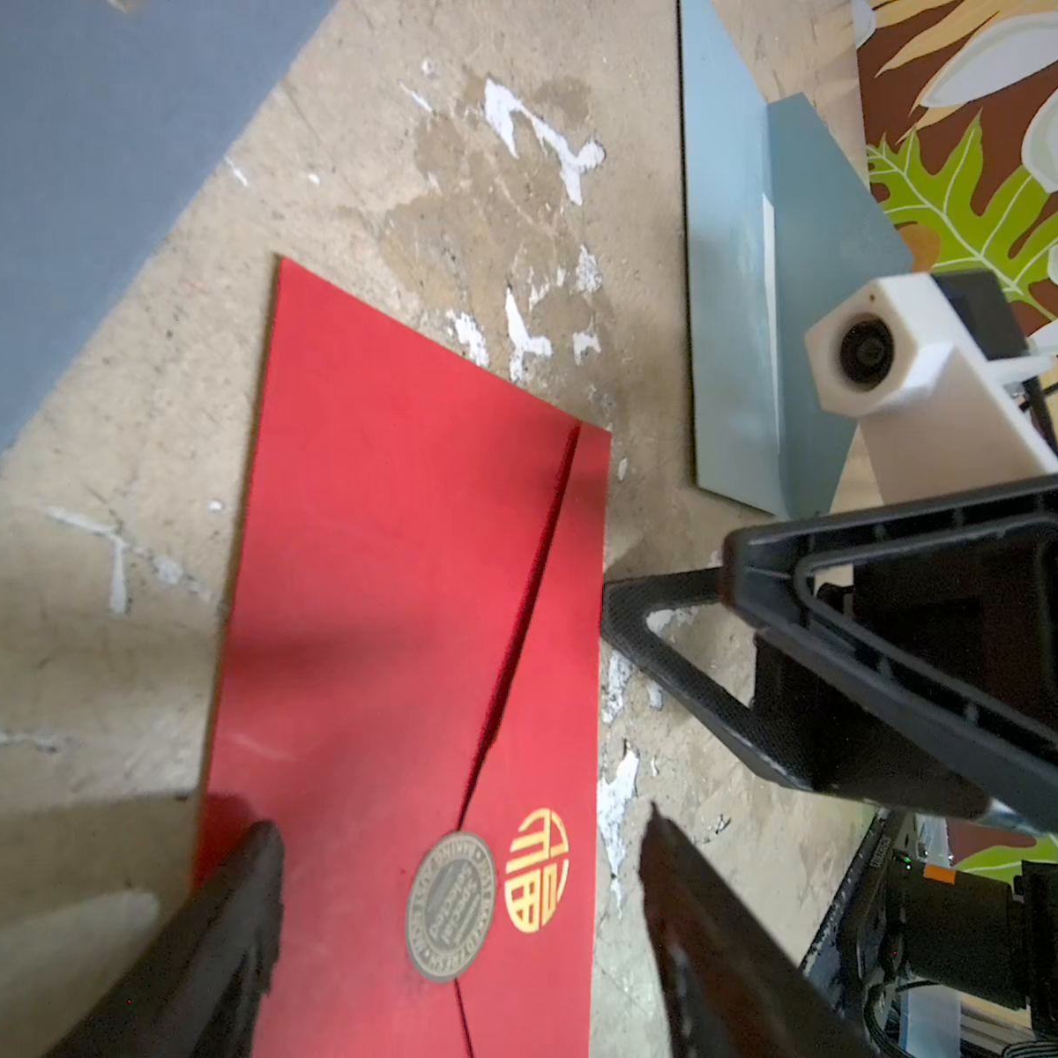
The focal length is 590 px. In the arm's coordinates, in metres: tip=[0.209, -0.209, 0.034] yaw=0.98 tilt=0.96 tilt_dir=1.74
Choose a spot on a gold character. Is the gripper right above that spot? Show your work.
Gold character: pixel (535, 871)
Where the gripper would land: (376, 818)
Offset right in the picture ≈ 0.048 m
Offset up in the picture ≈ -0.023 m
Picture right, in the arm's axes = (cos(yaw), sin(yaw)) = (cos(0.98), sin(0.98)) = (0.557, 0.830)
Picture up, in the arm's axes = (-sin(yaw), cos(yaw)) = (-0.830, 0.557)
Move = offset right × picture right + offset up × picture up = 0.048 × (0.557, 0.830) + (-0.023) × (-0.830, 0.557) = (0.046, 0.027) m
Goal = tip + move = (0.209, -0.209) + (0.046, 0.027) = (0.255, -0.182) m
Distance to move = √(0.046² + 0.027²) = 0.053 m
Lined up (within 0.02 m)? 0.053 ≥ 0.02, so no
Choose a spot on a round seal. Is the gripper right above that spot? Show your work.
Round seal: pixel (450, 906)
Where the gripper would land: (376, 818)
Offset right in the picture ≈ 0.019 m
Offset up in the picture ≈ -0.022 m
Picture right, in the arm's axes = (cos(yaw), sin(yaw)) = (cos(0.98), sin(0.98)) = (0.557, 0.830)
Picture up, in the arm's axes = (-sin(yaw), cos(yaw)) = (-0.830, 0.557)
Move = offset right × picture right + offset up × picture up = 0.019 × (0.557, 0.830) + (-0.022) × (-0.830, 0.557) = (0.029, 0.004) m
Goal = tip + move = (0.209, -0.209) + (0.029, 0.004) = (0.238, -0.205) m
Distance to move = √(0.029² + 0.004²) = 0.029 m
Lined up (within 0.02 m)? 0.029 ≥ 0.02, so no
